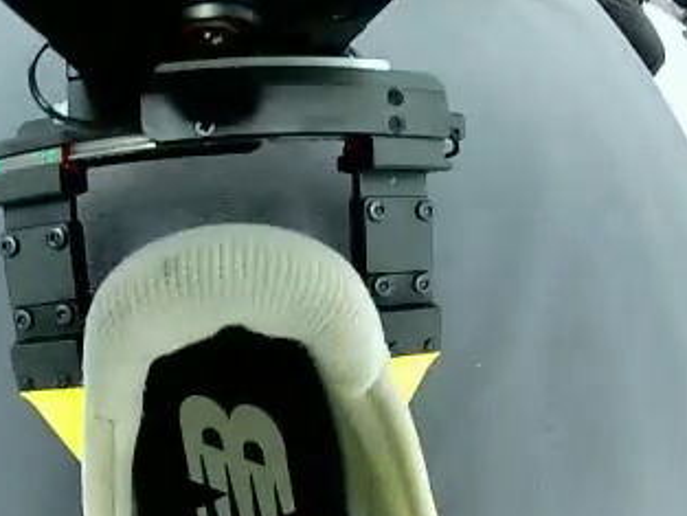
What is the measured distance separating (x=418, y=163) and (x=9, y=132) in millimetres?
194

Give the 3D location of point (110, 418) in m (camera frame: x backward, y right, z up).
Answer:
(-0.074, -0.043, -0.029)

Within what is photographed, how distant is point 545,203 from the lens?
23.5cm

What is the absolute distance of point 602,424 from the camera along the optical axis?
19.5 centimetres

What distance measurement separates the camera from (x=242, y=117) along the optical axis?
0.337 feet

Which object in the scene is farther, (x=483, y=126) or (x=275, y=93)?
(x=483, y=126)

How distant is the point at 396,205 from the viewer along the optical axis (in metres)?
0.125

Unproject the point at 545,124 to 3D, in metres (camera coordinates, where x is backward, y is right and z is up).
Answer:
(-0.262, 0.125, 0.088)

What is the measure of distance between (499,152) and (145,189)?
178 mm

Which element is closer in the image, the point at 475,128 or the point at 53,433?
the point at 53,433

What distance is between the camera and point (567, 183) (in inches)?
9.72

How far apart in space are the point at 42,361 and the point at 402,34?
257 mm

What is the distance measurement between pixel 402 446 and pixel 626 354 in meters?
0.198

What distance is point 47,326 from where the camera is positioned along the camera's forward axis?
10.1cm

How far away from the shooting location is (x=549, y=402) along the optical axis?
191mm

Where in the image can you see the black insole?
(224, 460)

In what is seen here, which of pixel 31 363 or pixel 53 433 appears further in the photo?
pixel 53 433

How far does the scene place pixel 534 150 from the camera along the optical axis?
249 millimetres
